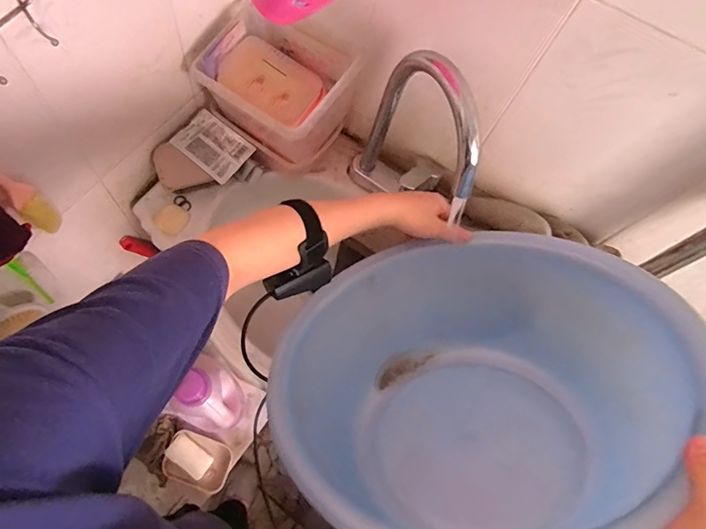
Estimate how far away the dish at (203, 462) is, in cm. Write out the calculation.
Opposite edges: (166, 448), (228, 476)
True size ≈ 13.6 cm
Apparent size = √((228 - 166)² + (476 - 448)²) = 68 px
Focal length ≈ 450 px
Depth = focal length × true size / apparent size = 450 × 13.6 / 68 = 90.0 cm
